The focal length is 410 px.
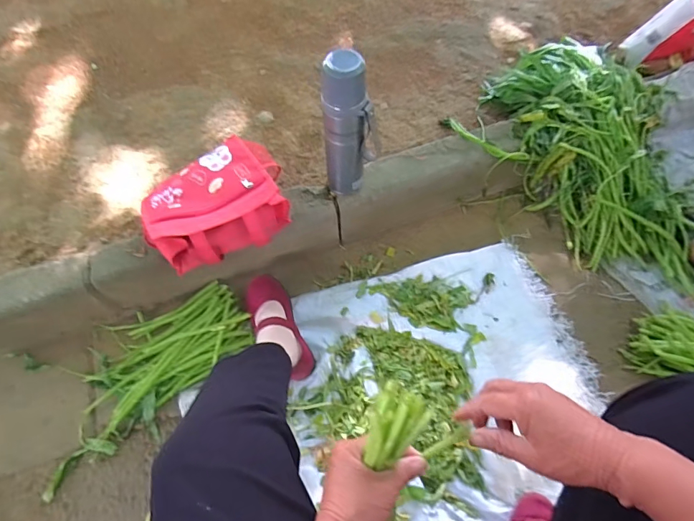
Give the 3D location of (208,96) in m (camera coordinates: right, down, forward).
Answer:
(-0.353, -0.418, 1.041)

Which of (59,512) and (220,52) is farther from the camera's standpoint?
(220,52)

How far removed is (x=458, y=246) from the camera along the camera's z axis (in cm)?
94.7

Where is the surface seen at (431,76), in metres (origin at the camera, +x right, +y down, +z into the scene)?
(0.215, -0.470, 1.056)

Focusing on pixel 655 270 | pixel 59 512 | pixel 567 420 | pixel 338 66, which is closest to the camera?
pixel 567 420

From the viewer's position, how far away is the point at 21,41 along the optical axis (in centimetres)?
114.6

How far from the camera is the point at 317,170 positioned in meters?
0.92

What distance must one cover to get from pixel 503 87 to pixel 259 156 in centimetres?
60.2

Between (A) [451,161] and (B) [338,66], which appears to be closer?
(B) [338,66]

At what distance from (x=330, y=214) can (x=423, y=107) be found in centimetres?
39.4

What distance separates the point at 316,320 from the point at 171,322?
30.3 centimetres

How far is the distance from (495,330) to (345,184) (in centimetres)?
42.5

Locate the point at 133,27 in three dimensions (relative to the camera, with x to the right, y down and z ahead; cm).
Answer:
(-61.0, -66.5, 116.1)

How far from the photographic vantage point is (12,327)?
78.6 cm

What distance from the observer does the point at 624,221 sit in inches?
34.63

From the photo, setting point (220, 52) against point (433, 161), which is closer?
point (433, 161)

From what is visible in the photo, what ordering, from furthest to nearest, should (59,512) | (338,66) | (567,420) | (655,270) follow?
(655,270)
(59,512)
(338,66)
(567,420)

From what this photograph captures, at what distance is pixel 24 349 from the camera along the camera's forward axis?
83.6cm

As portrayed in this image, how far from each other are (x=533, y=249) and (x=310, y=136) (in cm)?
57.6

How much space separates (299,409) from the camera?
0.78 m

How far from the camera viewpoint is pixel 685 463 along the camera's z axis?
0.30m

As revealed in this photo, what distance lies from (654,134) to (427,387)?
2.761 ft

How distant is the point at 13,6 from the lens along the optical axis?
1.21 metres
